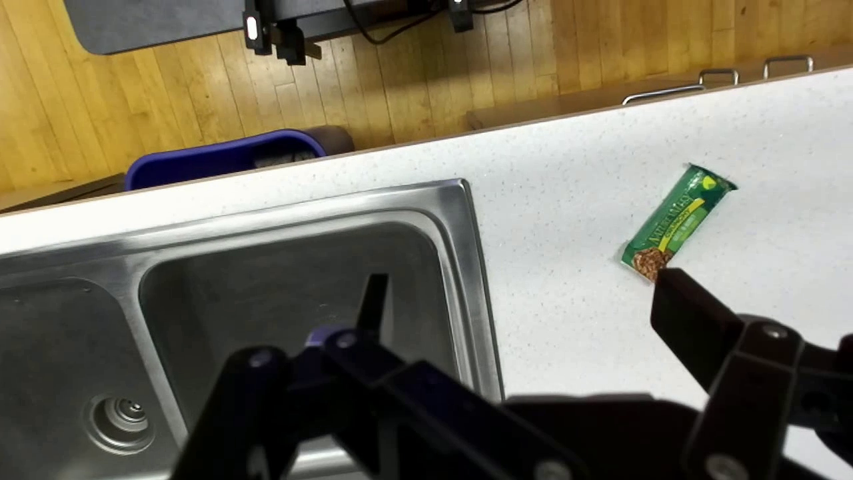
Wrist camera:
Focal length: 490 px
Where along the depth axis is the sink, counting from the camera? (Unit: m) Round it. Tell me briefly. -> 0.56 m, roughly.
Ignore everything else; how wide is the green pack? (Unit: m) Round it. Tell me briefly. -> Somewhere near 0.04 m.
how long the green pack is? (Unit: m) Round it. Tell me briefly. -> 0.13 m, roughly.
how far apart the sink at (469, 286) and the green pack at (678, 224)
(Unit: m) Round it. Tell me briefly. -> About 0.23 m, straight-line.
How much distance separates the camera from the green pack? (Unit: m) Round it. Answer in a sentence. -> It's roughly 0.51 m from the lens.
